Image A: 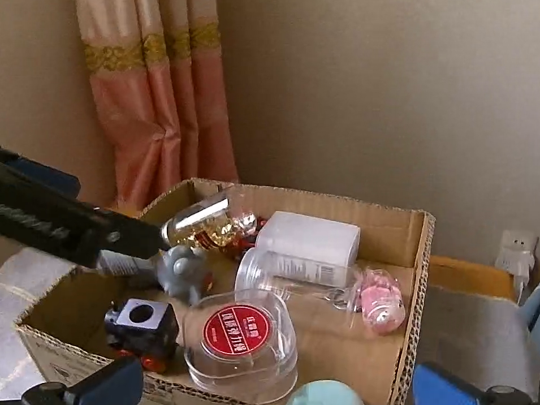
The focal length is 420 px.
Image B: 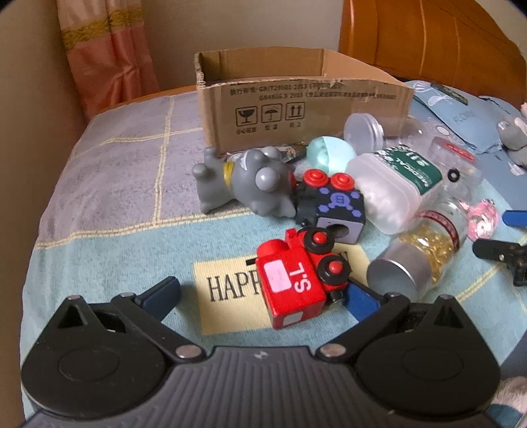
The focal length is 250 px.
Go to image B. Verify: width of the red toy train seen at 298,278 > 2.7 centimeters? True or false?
true
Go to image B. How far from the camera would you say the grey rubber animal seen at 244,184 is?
Looks like 16.3 centimeters.
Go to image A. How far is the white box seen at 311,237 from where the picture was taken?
Looks like 37.2 centimeters.
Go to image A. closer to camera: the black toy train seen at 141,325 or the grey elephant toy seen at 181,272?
The black toy train is nearer the lens.
